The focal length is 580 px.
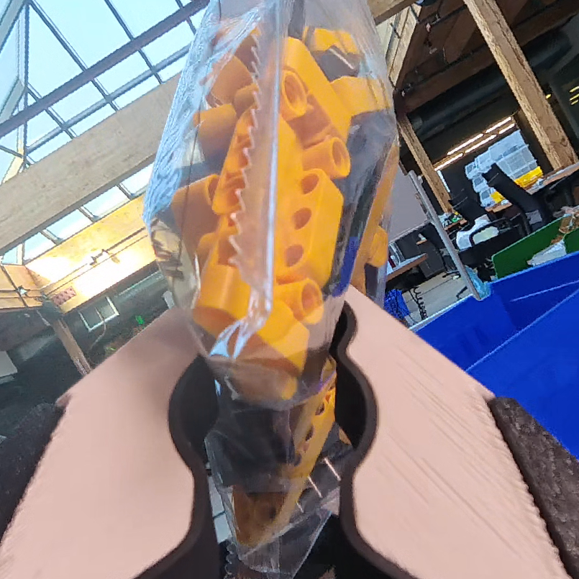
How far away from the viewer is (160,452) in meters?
0.082

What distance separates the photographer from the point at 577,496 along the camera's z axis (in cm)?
7.6

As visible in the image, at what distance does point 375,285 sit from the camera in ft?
0.492

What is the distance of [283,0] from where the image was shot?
0.318ft

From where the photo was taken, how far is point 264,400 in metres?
0.104
